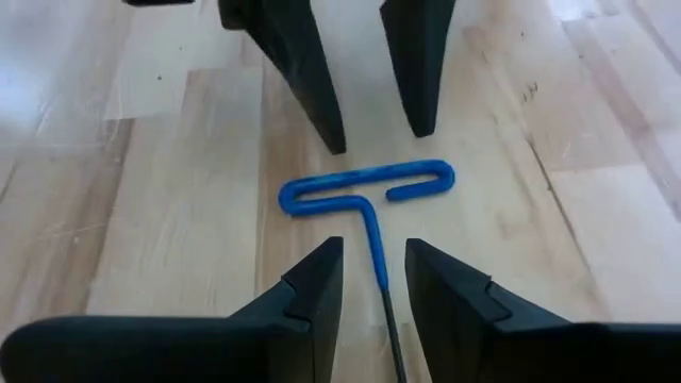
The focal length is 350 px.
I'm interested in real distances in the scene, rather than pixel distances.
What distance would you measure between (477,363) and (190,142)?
0.536 ft

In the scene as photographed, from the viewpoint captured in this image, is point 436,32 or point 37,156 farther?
point 37,156

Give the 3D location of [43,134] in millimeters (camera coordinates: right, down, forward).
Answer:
(-161, -32, 183)

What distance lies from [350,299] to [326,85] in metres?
0.084

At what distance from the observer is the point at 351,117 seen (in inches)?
7.02

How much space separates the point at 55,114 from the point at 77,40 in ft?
0.207

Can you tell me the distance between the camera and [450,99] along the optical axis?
0.181m

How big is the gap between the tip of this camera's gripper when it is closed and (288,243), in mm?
51

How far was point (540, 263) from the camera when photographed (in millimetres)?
138

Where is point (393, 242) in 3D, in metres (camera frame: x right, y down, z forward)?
(0.021, 0.020, 0.145)

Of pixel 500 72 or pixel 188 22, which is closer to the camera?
pixel 500 72

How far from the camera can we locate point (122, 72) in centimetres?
20.2

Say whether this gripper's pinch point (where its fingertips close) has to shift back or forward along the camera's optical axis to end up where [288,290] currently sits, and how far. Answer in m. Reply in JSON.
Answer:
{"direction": "back", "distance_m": 0.040}

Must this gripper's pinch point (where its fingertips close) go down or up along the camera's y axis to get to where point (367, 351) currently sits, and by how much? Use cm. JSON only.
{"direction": "down", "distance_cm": 3.8}

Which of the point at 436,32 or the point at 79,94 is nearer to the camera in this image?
the point at 436,32

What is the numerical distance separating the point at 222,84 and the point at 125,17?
0.337 ft

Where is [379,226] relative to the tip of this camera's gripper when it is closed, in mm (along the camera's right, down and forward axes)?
(5, -6, 39)

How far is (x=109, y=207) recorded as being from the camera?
0.159 meters

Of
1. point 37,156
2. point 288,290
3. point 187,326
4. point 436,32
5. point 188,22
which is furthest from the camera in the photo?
point 188,22

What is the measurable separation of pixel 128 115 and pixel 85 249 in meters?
0.077

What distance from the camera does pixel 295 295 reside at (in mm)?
68

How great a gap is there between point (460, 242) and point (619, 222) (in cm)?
6.9

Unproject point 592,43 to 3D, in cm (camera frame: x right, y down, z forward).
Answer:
(14.4, -8.8, 19.7)

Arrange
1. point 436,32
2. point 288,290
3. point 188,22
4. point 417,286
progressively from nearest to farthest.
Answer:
point 288,290
point 417,286
point 436,32
point 188,22

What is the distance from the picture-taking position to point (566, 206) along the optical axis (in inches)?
5.88

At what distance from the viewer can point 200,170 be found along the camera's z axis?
167 mm

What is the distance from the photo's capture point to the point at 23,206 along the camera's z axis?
162 millimetres
